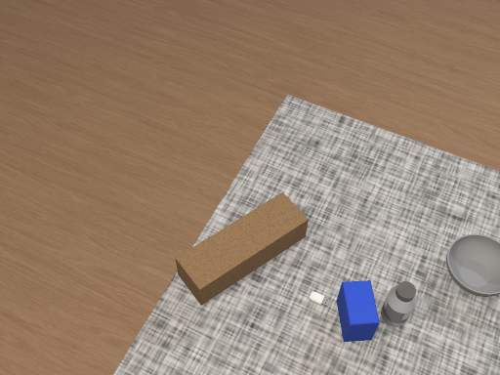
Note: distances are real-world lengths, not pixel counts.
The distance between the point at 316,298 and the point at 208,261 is 197 mm.
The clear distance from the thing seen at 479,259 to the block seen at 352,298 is 151 mm.
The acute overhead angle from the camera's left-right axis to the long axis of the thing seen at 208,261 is 37°.
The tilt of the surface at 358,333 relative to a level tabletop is 90°.
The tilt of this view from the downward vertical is 35°.
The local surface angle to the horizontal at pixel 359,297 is 0°.
